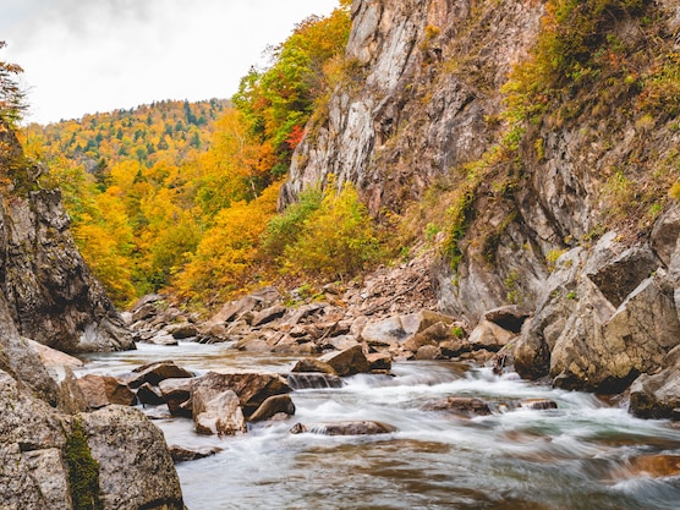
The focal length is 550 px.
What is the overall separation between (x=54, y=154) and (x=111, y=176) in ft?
112

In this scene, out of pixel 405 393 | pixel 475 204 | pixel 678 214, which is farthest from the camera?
pixel 475 204

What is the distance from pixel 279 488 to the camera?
6.00 m

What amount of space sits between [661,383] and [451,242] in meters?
9.39

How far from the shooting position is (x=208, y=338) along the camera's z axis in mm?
22067

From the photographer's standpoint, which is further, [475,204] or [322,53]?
[322,53]

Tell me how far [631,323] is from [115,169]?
238ft

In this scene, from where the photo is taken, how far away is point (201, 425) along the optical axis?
26.2ft

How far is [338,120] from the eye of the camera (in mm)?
32626

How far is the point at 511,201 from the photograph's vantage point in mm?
15109

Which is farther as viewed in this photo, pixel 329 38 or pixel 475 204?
pixel 329 38

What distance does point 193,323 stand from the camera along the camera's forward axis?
28.4 m

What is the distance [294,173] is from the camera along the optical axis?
35145 millimetres

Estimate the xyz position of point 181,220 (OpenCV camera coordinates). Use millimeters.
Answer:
(-12270, -2655, 42709)

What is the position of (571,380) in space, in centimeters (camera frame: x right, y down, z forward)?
(408, 222, 965)

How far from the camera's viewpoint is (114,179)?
206 feet

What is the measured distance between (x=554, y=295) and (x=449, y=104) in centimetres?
1565

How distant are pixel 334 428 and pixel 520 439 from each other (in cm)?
262

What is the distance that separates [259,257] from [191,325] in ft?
23.2

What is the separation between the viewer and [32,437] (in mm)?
3300

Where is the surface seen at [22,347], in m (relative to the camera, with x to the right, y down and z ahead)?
(-2.87, 0.84, 5.00)

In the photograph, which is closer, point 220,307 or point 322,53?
point 220,307

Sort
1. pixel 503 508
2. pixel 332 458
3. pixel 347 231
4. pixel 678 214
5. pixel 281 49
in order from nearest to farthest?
pixel 503 508 → pixel 332 458 → pixel 678 214 → pixel 347 231 → pixel 281 49
